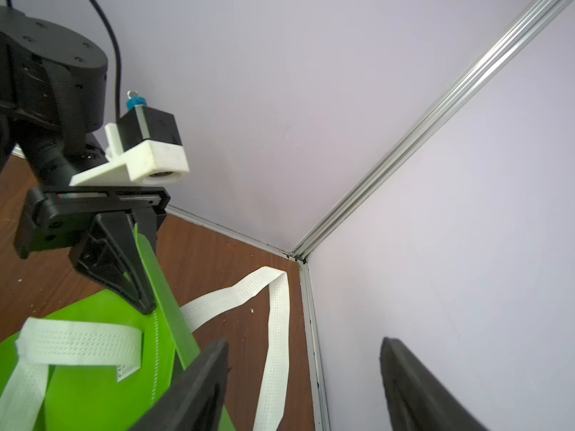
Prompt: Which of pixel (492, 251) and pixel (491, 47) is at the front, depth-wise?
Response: pixel (492, 251)

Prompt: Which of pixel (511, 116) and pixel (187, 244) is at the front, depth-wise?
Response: pixel (511, 116)

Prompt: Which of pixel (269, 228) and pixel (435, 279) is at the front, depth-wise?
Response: pixel (435, 279)

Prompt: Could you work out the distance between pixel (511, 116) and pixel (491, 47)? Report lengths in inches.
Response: 5.4

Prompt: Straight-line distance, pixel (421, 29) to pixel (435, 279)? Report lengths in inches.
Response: 15.2

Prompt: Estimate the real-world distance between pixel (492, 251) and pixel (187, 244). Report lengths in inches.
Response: 21.6

